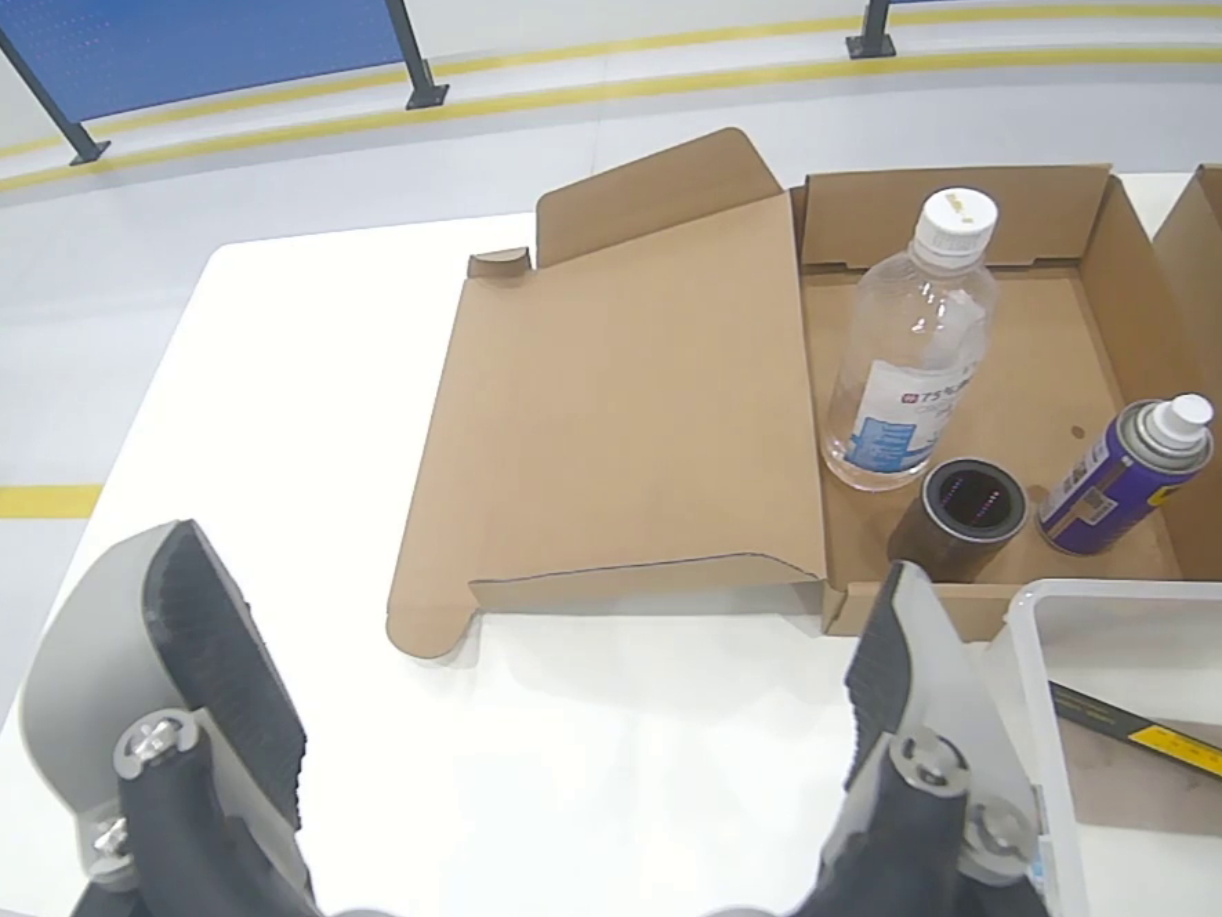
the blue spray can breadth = 4.3 cm
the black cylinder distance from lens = 34.8 cm
